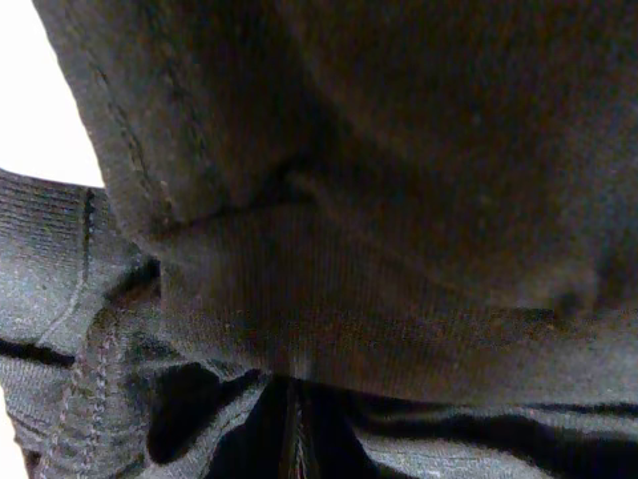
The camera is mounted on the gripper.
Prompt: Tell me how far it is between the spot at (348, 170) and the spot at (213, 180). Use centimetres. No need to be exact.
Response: approx 2 cm

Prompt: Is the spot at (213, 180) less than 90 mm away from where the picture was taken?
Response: Yes

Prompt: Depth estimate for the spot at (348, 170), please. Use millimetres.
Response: Estimated at 62 mm.

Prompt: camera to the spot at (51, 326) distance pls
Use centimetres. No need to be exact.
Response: It's roughly 9 cm from the lens.

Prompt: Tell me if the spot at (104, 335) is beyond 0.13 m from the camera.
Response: No

